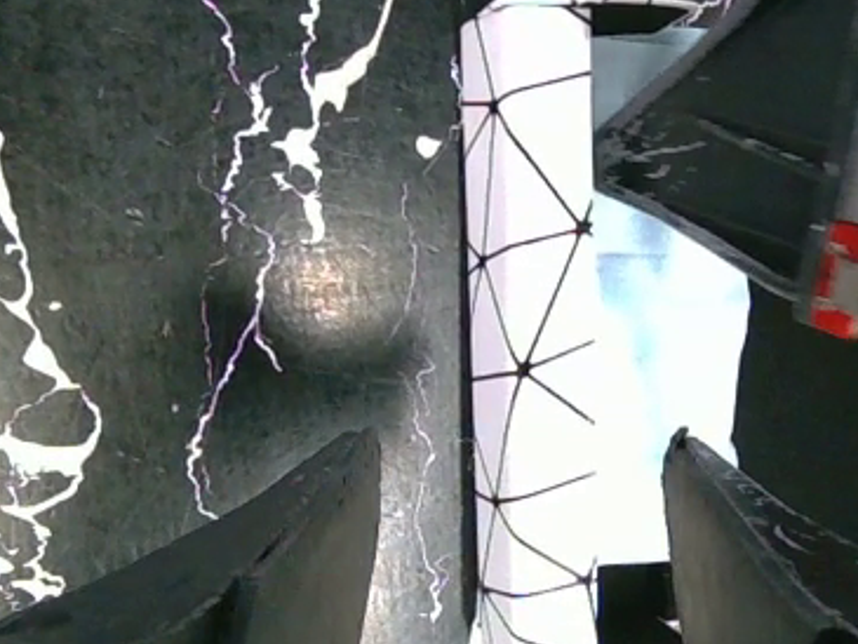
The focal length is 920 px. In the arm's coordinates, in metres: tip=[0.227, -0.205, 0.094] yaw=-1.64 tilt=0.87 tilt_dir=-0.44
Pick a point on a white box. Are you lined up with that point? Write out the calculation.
White box: pixel (525, 283)
Spot straight below the gripper: (388, 391)
Gap right in the picture ≈ 0.024 m
Gap up in the picture ≈ 0.028 m
Picture right, in the arm's axes = (cos(yaw), sin(yaw)) = (cos(-1.64), sin(-1.64)) = (-0.069, -0.998)
Picture up, in the arm's axes = (-sin(yaw), cos(yaw)) = (0.998, -0.069)
Move = gap right · picture right + gap up · picture up = 0.024 · (-0.069, -0.998) + 0.028 · (0.998, -0.069) = (0.026, -0.026) m
Target = tip + move = (0.227, -0.205) + (0.026, -0.026) = (0.253, -0.231) m
Length of the move = √(0.026² + (-0.026)²) = 0.037 m
Lined up (within 0.02 m)? 0.037 ≥ 0.02, so no
